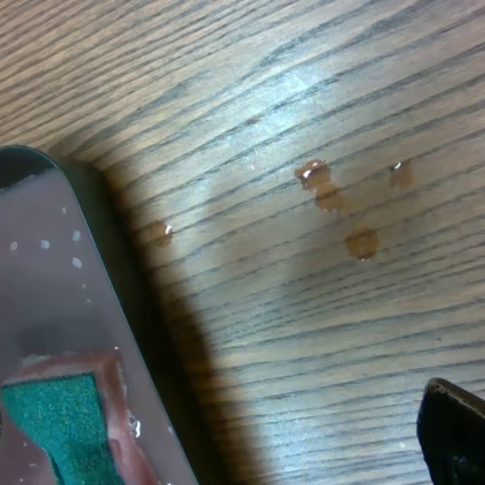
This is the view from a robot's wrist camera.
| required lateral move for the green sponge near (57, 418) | Left |
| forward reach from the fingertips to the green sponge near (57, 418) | 8 centimeters |
